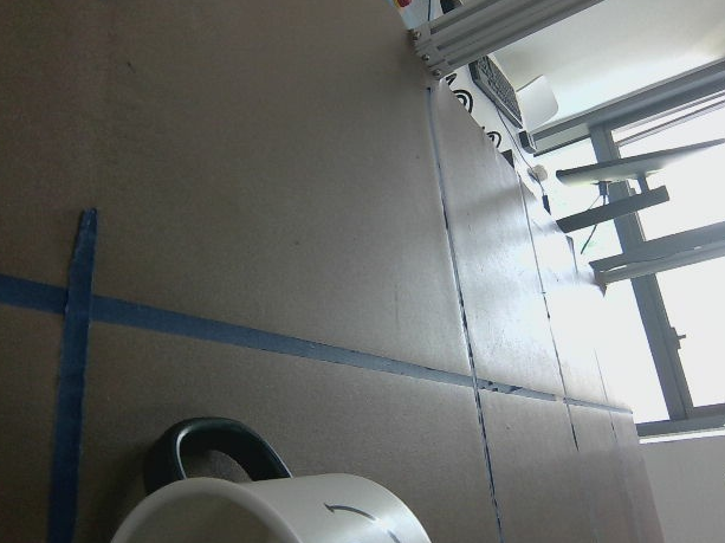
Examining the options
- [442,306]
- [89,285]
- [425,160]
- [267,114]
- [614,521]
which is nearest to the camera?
[89,285]

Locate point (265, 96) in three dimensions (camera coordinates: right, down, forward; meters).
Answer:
(-0.061, -0.110, 0.345)

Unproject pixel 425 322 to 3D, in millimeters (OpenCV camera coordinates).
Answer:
(53, 43, 466)

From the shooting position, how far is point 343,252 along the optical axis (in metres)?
0.379

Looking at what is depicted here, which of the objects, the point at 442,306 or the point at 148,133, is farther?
the point at 442,306

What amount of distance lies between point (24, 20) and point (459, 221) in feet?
1.556

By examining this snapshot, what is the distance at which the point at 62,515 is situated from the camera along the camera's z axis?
0.177 metres

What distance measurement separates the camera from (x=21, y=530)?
166 mm

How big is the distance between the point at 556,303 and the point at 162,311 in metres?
0.859

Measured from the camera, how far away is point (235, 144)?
12.07 inches

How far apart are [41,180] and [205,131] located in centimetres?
10.1

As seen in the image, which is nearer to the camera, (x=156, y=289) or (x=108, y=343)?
(x=108, y=343)

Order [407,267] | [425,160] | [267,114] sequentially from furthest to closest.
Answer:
[425,160]
[407,267]
[267,114]

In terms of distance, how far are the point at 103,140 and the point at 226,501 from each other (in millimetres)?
155

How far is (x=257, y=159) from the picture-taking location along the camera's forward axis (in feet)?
1.052

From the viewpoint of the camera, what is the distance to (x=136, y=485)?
202 millimetres

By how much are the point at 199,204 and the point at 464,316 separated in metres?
0.347

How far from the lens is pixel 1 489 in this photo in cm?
16.4

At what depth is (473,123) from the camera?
79.5 cm

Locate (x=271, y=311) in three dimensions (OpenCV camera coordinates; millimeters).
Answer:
(-49, 22, 296)

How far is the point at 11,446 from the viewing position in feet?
0.556

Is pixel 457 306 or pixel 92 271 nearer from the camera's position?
pixel 92 271

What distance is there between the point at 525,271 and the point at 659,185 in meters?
0.729
